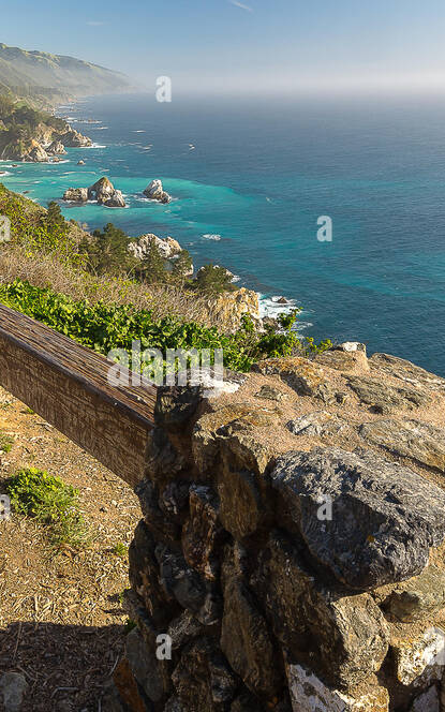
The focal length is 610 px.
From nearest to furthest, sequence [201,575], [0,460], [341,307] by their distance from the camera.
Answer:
[201,575] < [0,460] < [341,307]

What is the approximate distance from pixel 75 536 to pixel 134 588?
2.66 metres

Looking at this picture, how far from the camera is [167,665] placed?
306 centimetres

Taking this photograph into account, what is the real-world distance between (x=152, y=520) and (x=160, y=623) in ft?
1.86

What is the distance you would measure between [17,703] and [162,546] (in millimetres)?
2118

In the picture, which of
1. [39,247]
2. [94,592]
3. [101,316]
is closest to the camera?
[94,592]

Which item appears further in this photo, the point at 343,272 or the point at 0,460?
the point at 343,272

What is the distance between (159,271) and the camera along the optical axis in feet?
137

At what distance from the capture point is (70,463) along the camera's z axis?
706cm

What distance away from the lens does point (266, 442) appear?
2351mm

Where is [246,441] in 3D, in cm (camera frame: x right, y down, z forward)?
(8, 33, 232)

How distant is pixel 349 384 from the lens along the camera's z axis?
120 inches

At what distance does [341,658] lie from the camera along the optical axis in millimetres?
1861

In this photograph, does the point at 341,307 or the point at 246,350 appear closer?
the point at 246,350

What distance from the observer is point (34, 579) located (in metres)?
5.09

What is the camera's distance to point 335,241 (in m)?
69.3

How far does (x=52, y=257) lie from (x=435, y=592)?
667 inches

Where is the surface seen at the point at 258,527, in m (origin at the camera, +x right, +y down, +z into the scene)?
(0.13, 0.64, 2.23)

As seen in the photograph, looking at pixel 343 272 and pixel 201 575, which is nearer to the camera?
pixel 201 575

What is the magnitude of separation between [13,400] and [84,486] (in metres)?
2.13

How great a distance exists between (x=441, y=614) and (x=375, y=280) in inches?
2227

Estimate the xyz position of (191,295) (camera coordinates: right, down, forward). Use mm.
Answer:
(-1493, -2619, 28205)

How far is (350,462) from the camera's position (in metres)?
2.14
